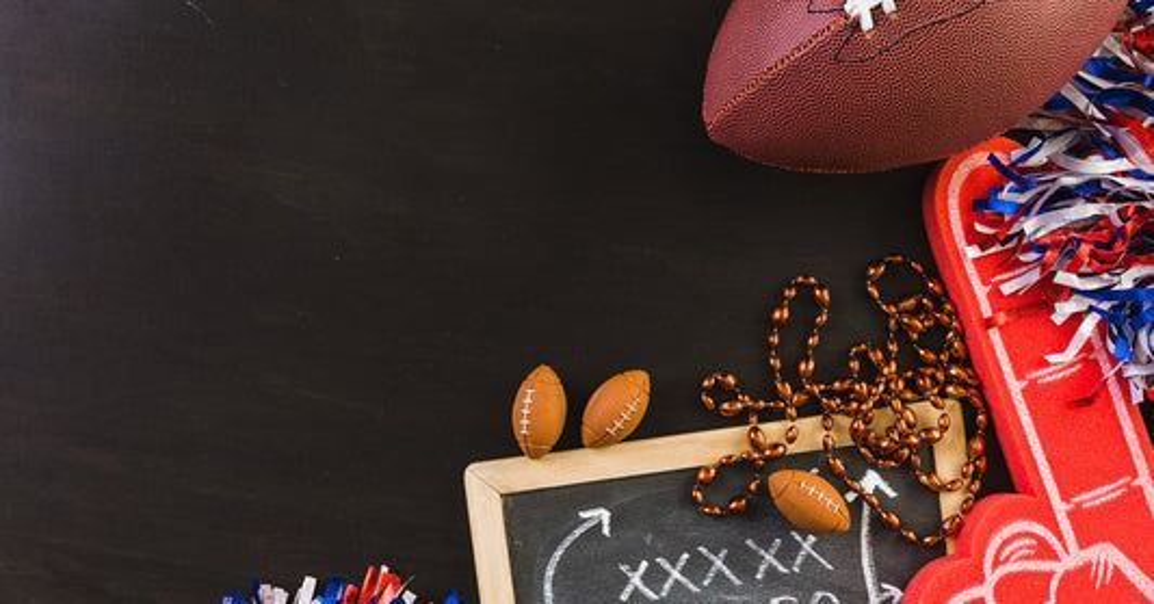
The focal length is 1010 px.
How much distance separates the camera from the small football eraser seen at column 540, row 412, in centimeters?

60.7 centimeters

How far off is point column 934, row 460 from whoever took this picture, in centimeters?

64.8 centimeters

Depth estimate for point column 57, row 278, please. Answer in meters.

0.638 meters

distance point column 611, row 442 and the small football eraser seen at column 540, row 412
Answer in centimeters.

5.0 centimeters

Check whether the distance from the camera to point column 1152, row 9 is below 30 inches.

yes

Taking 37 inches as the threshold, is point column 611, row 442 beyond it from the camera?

no

